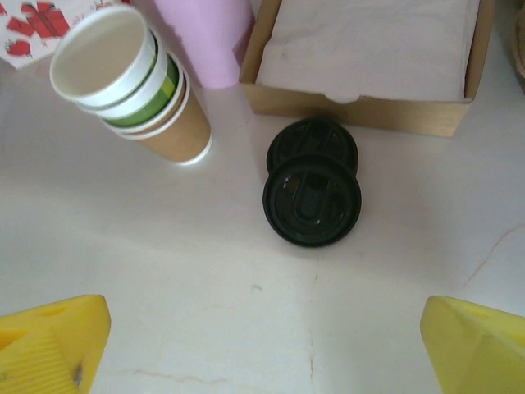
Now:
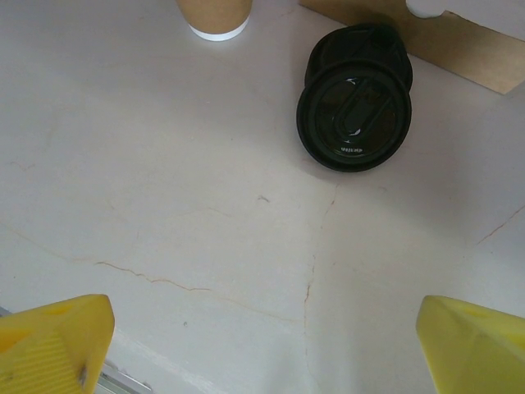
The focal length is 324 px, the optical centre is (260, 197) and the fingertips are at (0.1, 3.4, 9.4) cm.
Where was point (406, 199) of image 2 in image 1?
[383, 258]
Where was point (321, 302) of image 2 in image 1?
[326, 374]
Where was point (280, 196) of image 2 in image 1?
[270, 282]
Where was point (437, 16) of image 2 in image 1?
[356, 101]
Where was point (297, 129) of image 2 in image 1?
[269, 222]
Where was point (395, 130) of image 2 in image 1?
[346, 204]
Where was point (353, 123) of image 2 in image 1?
[308, 209]
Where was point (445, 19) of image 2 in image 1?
[362, 101]
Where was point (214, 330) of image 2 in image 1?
out of view
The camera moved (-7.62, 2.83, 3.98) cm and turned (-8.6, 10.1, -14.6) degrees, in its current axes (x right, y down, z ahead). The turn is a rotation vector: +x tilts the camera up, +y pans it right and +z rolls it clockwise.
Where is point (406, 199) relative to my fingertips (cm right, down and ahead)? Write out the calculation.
Same point in image 1: (383, 258)
Lens distortion: small
Without the rotation = (383, 258) rotated by (8.6, -10.1, 14.6) degrees = (308, 227)
Shift in x = 308 - 406 = -98 px
Pixels from centre = 308 - 260 = 48 px
Depth = (focal length · move right - pixels from centre · move ahead) / shift = (324 · (-7.62) - 48 · 3.98) / (-98) = (-2468.88 - 191.04) / (-98) = -2659.92 / (-98) = 27.1 cm
Right of the camera = (x - centre x) · depth / focal length = (406 - 260) · 27.1 / 324 = 12.2 cm
Down from the camera = (y - centre y) · depth / focal length = (199 - 197) · 27.1 / 324 = 0.2 cm
From the fingertips = (right, down, depth) - fingertips = (12.2, 0.2, 27.1) - (0.1, 3.4, 9.4) = (12.1, -3.2, 17.7) cm
Between the fingers? no
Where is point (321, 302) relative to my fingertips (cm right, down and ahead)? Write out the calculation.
Same point in image 1: (326, 374)
Lens distortion: small
Without the rotation = (326, 374) rotated by (8.6, -10.1, 14.6) degrees = (229, 317)
Shift in x = 229 - 321 = -92 px
Pixels from centre = 229 - 260 = -31 px
Depth = (focal length · move right - pixels from centre · move ahead) / shift = (324 · (-7.62) - (-31) · 3.98) / (-92) = (-2468.88 - (-123.38)) / (-92) = -2345.5 / (-92) = 25.5 cm
Right of the camera = (x - centre x) · depth / focal length = (321 - 260) · 25.5 / 324 = 4.8 cm
Down from the camera = (y - centre y) · depth / focal length = (302 - 197) · 25.5 / 324 = 8.3 cm
From the fingertips = (right, down, depth) - fingertips = (4.8, 8.3, 25.5) - (0.1, 3.4, 9.4) = (4.7, 4.9, 16.1) cm
Between the fingers? no
